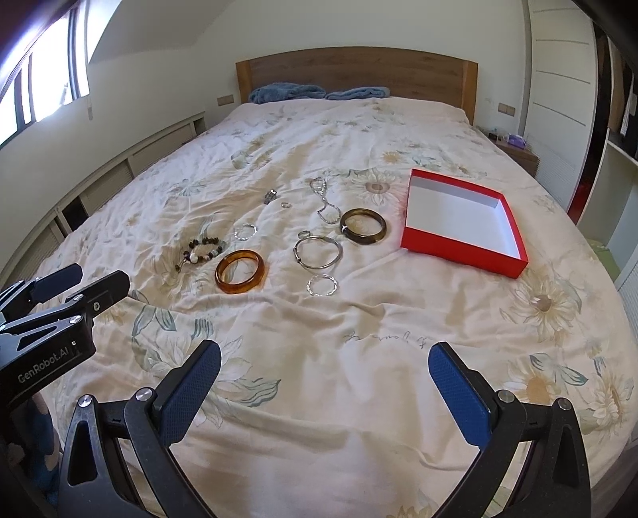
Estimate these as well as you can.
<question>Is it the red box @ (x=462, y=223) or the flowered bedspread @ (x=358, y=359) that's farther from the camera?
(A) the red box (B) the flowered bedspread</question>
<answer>(A)</answer>
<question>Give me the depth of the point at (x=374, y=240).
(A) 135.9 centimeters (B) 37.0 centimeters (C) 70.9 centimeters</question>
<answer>(B)</answer>
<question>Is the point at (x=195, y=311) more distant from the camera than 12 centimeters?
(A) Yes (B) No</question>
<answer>(A)</answer>
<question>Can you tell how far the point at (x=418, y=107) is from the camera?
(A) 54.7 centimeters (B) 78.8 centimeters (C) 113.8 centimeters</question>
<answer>(C)</answer>
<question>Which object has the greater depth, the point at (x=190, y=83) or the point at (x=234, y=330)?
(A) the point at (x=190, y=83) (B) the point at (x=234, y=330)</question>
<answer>(A)</answer>
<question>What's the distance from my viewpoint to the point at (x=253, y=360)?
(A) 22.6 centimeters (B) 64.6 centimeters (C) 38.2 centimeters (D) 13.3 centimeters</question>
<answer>(A)</answer>
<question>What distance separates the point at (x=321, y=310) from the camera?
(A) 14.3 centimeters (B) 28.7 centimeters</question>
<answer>(B)</answer>
